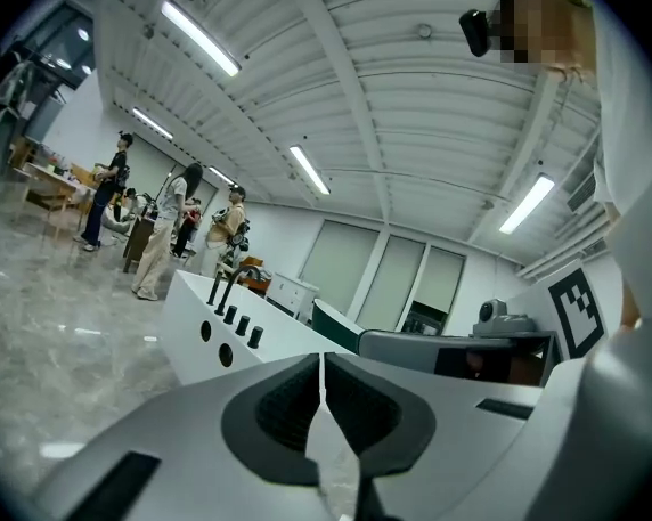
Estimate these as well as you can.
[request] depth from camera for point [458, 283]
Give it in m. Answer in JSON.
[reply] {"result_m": 2.89}
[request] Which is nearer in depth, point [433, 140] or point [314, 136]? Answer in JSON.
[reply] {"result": "point [433, 140]"}
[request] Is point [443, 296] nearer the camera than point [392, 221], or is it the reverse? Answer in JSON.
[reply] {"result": "point [443, 296]"}
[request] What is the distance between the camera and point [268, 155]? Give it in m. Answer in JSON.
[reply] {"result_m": 2.89}
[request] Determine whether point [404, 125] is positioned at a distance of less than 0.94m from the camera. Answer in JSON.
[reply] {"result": false}
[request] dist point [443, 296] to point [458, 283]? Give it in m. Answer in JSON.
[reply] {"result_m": 0.40}
